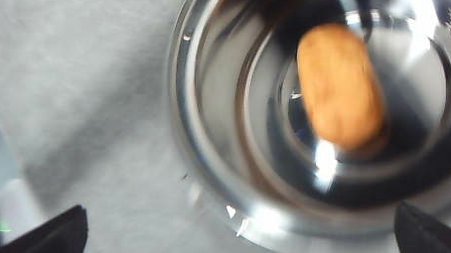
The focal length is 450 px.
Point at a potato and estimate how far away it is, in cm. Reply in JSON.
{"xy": [341, 84], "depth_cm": 29.6}
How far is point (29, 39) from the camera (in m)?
0.60
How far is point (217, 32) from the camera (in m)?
0.34
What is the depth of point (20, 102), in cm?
56.9
